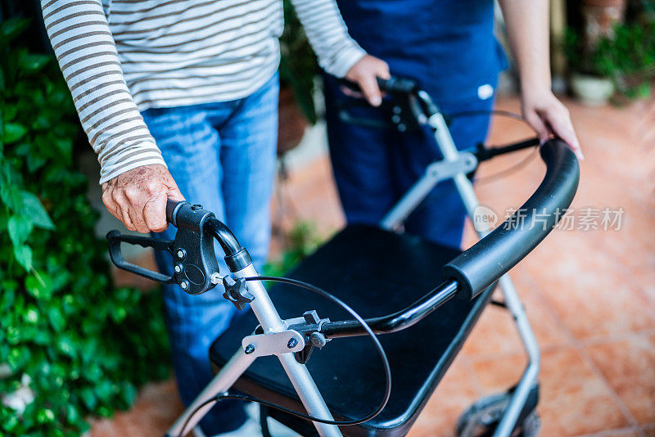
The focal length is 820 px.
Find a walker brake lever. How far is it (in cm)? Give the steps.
Pixel: (181, 250)
Edges: (109, 245), (215, 254)
Apparent size = √((215 - 109)² + (254 - 245)²) = 106 px
Actual size ≈ 13.0 cm
Depth = focal length · actual size / apparent size = 820 · 13.0 / 106 = 100.6 cm
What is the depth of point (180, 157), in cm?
121.5
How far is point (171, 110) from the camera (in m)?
1.194
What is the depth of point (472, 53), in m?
1.498
